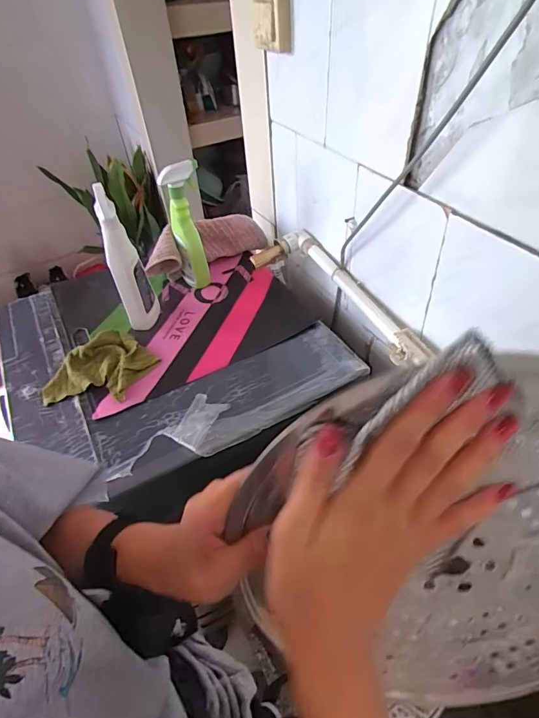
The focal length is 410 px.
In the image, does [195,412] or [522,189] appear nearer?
[522,189]

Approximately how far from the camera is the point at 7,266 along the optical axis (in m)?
1.919

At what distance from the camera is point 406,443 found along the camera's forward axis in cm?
20.7

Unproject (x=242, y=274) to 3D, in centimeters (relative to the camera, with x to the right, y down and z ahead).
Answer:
(-6.1, -19.2, 95.0)

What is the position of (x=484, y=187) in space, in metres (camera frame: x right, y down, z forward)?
(0.254, -0.203, 0.475)

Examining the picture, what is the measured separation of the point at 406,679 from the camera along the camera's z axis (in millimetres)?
304

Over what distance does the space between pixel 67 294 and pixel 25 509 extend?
681 mm

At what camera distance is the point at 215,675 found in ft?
1.215

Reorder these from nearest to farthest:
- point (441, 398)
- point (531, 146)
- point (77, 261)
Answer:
point (441, 398) < point (531, 146) < point (77, 261)

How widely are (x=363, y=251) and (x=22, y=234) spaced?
1777 mm

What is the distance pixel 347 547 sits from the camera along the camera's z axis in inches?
7.99

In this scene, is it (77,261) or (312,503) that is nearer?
(312,503)

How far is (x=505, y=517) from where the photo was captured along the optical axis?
0.793ft

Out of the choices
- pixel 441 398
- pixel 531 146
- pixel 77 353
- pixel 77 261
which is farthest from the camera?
pixel 77 261

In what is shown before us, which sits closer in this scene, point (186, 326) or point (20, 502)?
point (20, 502)

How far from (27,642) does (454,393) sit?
251mm

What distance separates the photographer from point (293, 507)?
0.704 feet

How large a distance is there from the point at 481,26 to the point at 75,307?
0.792 m

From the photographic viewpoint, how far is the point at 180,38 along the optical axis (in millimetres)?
1404

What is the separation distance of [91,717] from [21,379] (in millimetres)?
641

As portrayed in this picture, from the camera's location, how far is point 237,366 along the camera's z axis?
74.1 centimetres

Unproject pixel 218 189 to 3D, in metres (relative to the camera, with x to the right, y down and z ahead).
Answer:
(-0.246, -0.825, 2.031)

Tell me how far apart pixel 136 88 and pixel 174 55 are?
27.1 centimetres
